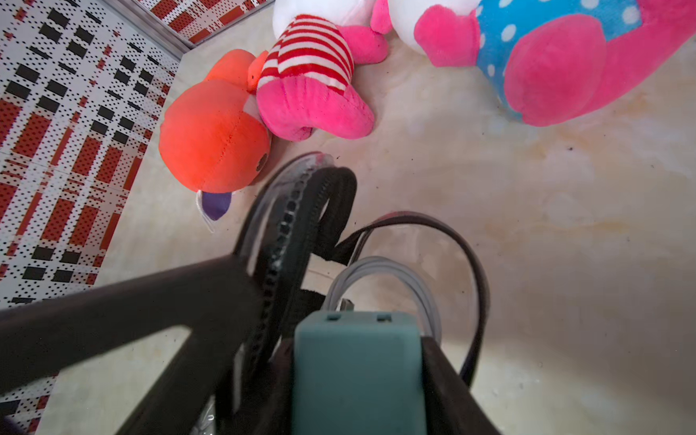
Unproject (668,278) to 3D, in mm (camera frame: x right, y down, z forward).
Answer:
(162, 29, 130)

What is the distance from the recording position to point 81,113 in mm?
505

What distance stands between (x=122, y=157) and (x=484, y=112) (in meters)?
0.670

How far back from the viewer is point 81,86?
502mm

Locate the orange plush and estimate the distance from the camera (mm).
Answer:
[214, 141], 244 mm

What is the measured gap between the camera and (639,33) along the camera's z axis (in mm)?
123

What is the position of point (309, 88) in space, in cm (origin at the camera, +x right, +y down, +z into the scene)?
(-3.1, -10.1, 22.0)

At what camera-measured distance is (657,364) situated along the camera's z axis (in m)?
0.125

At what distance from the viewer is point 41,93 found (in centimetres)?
46.3

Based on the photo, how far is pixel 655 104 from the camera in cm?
15.1

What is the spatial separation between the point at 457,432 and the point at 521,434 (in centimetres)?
12.1

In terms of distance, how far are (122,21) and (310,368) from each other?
768mm

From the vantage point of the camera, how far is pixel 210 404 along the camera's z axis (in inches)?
2.87

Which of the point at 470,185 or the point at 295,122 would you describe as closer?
the point at 470,185

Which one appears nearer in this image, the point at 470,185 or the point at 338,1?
the point at 470,185

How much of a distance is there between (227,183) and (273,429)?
0.245m

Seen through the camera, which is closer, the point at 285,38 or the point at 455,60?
the point at 455,60

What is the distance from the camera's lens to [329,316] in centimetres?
8.6

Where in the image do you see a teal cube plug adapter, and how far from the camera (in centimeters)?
(355, 371), 7.5 centimeters
